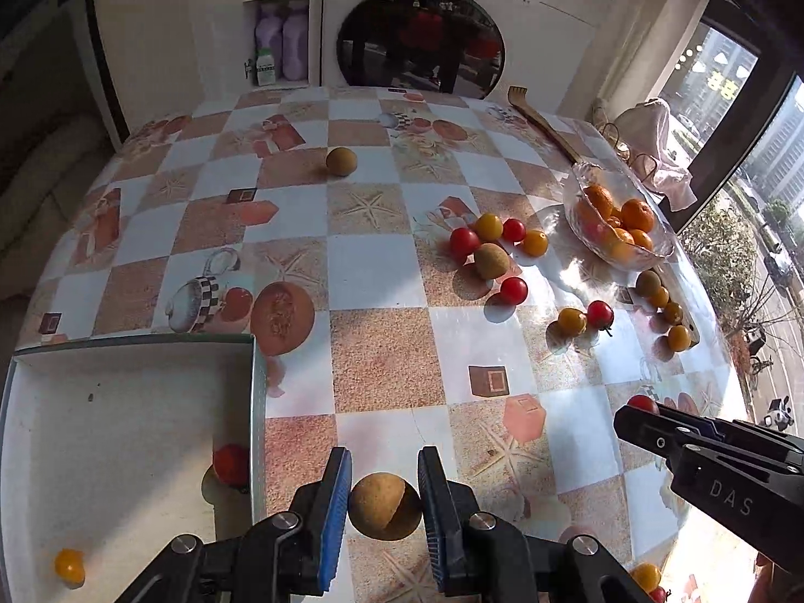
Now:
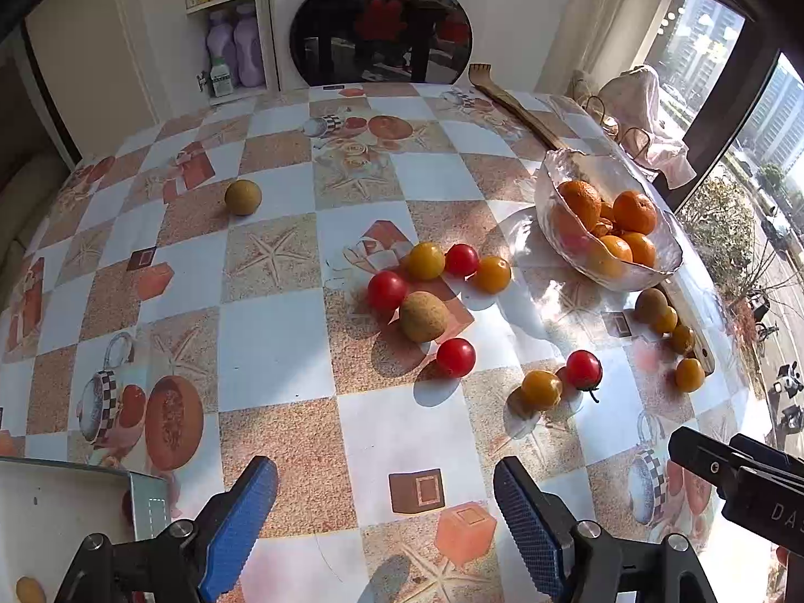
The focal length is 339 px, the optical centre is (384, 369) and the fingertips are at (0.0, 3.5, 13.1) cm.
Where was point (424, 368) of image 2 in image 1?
[490, 297]
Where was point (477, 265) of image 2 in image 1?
[524, 235]
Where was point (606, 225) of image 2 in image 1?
[615, 221]
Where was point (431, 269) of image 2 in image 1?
[495, 232]
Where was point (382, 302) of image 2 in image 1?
[461, 247]
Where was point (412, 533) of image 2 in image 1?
[486, 413]
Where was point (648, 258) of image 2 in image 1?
[647, 247]
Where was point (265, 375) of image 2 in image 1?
[369, 288]
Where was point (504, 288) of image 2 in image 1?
[543, 254]
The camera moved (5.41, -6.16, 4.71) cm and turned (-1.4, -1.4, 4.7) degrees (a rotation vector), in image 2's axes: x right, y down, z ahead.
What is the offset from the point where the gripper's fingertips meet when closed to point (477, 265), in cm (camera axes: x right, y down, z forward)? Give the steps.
In image 1: (524, 235)
Lens distortion: too large to triangulate
Depth ≈ 18.8 cm
Right of the camera ≈ 5.4 cm
Down from the camera ≈ -6.1 cm
Offset = (right, down, depth) - fingertips = (5.4, -6.1, 18.8) - (0.0, 3.5, 13.1) = (5.4, -9.6, 5.7) cm
Between the fingers? no
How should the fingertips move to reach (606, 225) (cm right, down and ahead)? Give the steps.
In image 1: (615, 221)
Lens distortion: too large to triangulate
Depth ≈ 18.9 cm
Right of the camera ≈ 15.9 cm
Down from the camera ≈ -10.3 cm
Offset = (right, down, depth) - fingertips = (15.9, -10.3, 18.9) - (0.0, 3.5, 13.1) = (15.9, -13.8, 5.8) cm
Between the fingers? no
